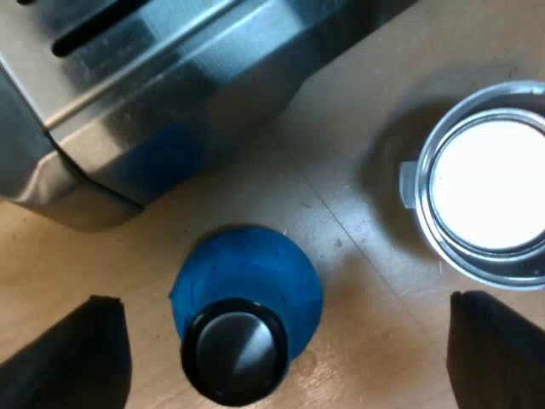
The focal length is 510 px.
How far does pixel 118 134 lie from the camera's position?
0.420 ft

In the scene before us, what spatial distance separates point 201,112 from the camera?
136mm

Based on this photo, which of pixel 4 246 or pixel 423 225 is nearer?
pixel 423 225

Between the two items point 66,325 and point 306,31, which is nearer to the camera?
point 66,325

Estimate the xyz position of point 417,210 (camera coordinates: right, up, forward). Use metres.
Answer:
(0.039, 0.002, 0.147)

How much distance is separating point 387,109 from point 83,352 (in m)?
0.132

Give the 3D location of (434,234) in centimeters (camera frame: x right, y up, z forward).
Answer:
(4.4, -0.5, 14.7)

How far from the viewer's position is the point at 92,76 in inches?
4.89

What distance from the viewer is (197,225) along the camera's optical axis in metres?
0.182

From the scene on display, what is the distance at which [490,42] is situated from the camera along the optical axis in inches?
7.24

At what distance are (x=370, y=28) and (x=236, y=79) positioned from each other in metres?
0.050

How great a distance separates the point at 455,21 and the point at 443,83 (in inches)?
0.87

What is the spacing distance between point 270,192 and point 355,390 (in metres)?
0.077

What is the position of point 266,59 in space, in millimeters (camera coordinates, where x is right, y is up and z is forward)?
(-3, 40, 132)

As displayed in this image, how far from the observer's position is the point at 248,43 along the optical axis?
0.129 meters

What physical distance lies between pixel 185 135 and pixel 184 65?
21mm

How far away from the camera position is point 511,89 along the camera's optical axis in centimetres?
14.3

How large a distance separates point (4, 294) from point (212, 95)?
0.357ft

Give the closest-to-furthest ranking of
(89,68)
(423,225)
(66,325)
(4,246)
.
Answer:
1. (66,325)
2. (89,68)
3. (423,225)
4. (4,246)

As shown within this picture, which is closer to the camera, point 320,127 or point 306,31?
point 306,31

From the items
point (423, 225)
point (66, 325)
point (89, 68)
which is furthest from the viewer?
point (423, 225)

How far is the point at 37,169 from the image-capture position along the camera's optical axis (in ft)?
0.418

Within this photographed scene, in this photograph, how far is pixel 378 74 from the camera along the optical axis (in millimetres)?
183
